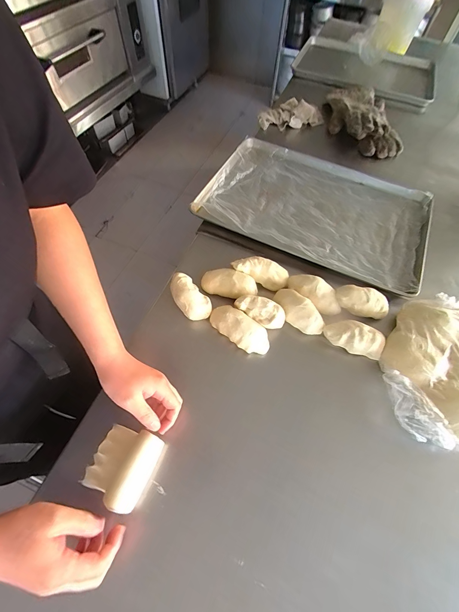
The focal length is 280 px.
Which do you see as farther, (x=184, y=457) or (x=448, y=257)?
(x=448, y=257)

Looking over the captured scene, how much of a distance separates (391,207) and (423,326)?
430 mm

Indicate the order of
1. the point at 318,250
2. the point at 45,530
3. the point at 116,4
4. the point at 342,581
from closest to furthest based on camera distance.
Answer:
the point at 45,530 < the point at 342,581 < the point at 318,250 < the point at 116,4

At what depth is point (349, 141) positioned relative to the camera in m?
0.99

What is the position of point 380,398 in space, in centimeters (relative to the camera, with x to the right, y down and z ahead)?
(29.6, 18.2, 54.8)

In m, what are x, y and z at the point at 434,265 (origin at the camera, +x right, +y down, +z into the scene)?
(0.524, -0.103, 0.712)

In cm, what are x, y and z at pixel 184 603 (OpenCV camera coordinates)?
(-6.3, 41.4, 38.9)

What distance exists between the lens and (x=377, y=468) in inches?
19.26

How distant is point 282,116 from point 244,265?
0.72m

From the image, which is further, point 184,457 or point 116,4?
point 116,4

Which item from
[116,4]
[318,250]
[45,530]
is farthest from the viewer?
[116,4]

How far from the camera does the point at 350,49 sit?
50.39 inches

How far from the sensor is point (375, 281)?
663 millimetres

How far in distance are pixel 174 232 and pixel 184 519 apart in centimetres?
163.1

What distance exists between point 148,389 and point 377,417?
43.3cm

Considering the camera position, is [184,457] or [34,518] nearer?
[34,518]

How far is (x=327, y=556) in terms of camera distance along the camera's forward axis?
1.349 feet

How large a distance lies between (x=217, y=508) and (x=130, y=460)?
6.31 inches

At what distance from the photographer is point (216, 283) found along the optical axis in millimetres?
623

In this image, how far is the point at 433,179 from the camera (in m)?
0.92

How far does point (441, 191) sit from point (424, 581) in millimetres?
1007

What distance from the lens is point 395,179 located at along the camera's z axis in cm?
94.6

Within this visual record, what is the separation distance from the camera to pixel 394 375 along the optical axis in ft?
1.66
